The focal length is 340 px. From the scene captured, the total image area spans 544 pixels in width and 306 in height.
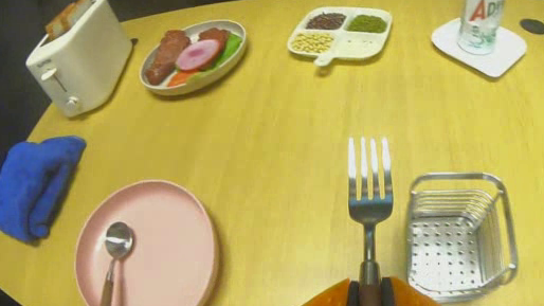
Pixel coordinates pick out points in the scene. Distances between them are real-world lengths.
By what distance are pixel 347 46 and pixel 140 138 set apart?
14.06 inches

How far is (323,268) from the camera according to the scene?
308mm

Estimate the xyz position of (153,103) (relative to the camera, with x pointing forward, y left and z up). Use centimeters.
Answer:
(54.4, 20.3, 9.0)

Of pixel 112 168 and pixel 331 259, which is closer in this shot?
pixel 331 259

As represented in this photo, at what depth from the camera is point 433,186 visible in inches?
12.55

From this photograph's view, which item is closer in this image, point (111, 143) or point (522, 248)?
point (522, 248)

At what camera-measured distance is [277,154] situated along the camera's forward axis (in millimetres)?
415

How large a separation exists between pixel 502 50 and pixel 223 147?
0.432m

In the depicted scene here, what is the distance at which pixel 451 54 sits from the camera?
425 millimetres

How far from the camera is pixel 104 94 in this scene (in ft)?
1.869

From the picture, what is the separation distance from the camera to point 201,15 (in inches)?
28.13

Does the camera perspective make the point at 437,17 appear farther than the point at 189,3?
No

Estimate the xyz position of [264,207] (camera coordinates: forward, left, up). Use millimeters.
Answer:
(374, 11, -67)

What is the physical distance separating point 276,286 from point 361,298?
0.686 feet

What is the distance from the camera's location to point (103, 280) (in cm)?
35.1

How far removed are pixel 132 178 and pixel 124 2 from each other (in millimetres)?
589

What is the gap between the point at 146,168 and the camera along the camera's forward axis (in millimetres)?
455

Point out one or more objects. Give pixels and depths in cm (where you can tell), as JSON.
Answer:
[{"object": "white coaster", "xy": [495, 63], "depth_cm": 38.7}, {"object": "fork", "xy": [370, 192]}, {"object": "counter", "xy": [278, 124], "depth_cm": 44.6}, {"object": "pink plate", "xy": [163, 262], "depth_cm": 35.4}]
